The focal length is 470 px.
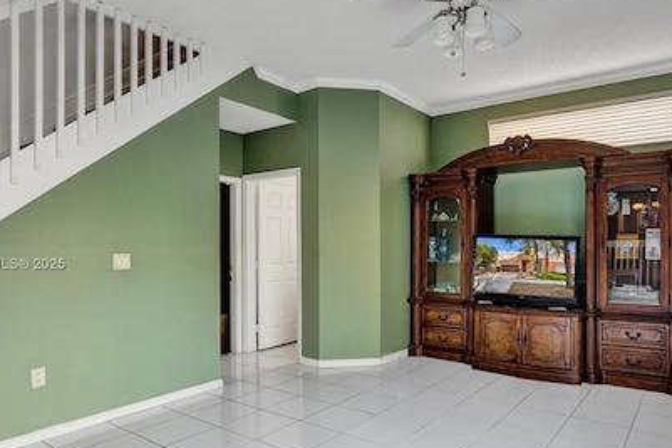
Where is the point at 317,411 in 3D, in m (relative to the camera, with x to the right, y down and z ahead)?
(-0.13, 1.42, 3.44)

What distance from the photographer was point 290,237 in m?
6.04

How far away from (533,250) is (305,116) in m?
2.64

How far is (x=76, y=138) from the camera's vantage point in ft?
11.0

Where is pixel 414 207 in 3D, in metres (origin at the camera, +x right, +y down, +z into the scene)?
(0.90, -0.17, 5.19)

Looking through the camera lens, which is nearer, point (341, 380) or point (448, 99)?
point (341, 380)

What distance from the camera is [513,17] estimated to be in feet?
11.1

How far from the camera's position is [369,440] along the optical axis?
2.86 metres

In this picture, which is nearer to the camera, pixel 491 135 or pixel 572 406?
pixel 572 406

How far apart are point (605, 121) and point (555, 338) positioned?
2.21 metres

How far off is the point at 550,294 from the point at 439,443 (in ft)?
6.86

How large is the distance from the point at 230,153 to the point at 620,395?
4610 mm

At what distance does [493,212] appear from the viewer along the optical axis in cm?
502

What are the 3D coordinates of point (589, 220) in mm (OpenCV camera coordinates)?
(2289, -28, 4000)

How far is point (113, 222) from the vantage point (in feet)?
11.7

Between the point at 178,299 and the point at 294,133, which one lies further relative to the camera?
the point at 294,133

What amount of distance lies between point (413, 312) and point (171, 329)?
8.28 ft

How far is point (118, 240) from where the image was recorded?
3.60m

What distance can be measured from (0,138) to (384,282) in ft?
10.7

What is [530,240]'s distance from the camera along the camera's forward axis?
14.1ft

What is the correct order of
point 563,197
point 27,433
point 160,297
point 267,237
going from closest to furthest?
point 27,433 < point 160,297 < point 563,197 < point 267,237

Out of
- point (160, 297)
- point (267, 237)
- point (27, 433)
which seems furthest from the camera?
point (267, 237)

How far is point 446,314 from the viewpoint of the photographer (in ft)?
16.0
